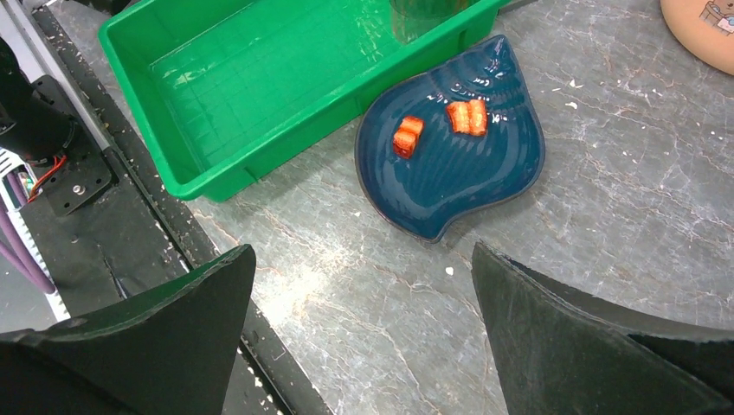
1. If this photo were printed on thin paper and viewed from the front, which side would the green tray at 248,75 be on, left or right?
left
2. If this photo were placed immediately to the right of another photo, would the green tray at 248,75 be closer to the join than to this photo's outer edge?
yes
